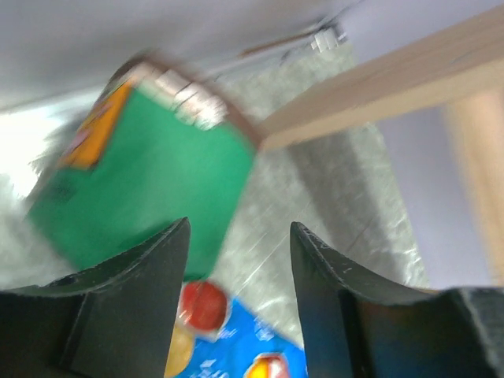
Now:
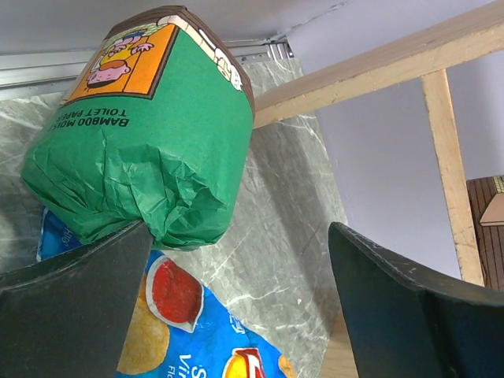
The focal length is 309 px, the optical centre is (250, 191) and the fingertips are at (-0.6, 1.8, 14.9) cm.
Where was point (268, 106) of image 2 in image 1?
[284, 129]
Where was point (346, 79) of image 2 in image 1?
[362, 105]
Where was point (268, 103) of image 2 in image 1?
[286, 124]
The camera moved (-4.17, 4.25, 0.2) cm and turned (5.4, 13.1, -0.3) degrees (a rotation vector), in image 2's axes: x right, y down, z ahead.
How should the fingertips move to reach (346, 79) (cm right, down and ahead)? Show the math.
Match in image 1: (362, 105)
Lens distortion: small
With the camera's turn undone = (362, 105) rotated by (-5.4, -13.1, 0.3) degrees = (286, 140)
Disparity in y = 140 - 79 = 61 px
Pixels from centre = 140 - 191 = -51 px
Depth = (focal length × move down - pixels from centre × move ahead) / disparity = (309 × 4.25 - (-51) × 0.2) / 61 = (1313.25 - (-10.2)) / 61 = 1323.45 / 61 = 21.7 cm
Right of the camera = (x - centre x) × depth / focal length = (346 - 250) × 21.7 / 309 = 6.7 cm
Down from the camera = (y - centre y) × depth / focal length = (79 - 191) × 21.7 / 309 = -7.9 cm
From the fingertips = (right, down, depth) - fingertips = (6.7, -7.9, 21.7) - (-0.6, 1.8, 14.9) = (7.3, -9.7, 6.8) cm
Would closing now pinch that exact spot? no
